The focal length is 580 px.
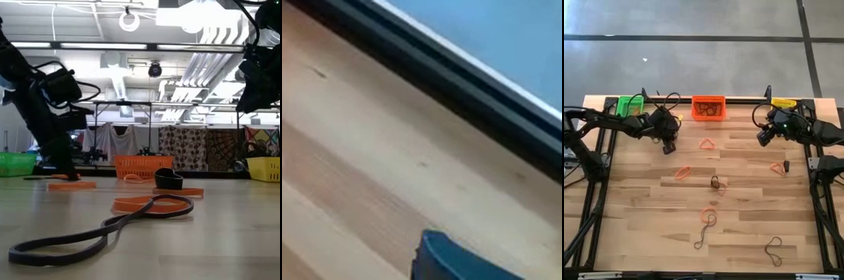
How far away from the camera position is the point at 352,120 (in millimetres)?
318

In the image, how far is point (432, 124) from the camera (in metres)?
0.331

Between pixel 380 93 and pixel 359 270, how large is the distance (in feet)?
0.350

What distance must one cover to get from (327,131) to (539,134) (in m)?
0.109

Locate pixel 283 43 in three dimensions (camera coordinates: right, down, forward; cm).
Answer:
(-8.1, -5.7, 33.4)

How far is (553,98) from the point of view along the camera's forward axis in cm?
157.0

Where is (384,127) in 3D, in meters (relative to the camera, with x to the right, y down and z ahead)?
(-0.021, -0.007, 0.321)

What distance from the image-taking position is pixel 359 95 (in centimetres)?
32.8

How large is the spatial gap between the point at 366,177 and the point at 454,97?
7.1 cm

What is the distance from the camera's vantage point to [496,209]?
1.022 ft

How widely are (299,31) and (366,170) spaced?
0.100m

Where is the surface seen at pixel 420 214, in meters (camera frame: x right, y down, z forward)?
(-0.002, 0.038, 0.297)

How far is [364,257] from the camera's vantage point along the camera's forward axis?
0.276 meters

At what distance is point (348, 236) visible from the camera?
28.0 centimetres

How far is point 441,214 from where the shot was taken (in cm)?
30.1

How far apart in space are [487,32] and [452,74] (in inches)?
52.94

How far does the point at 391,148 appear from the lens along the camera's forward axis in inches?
12.38

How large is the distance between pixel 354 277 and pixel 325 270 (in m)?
0.014
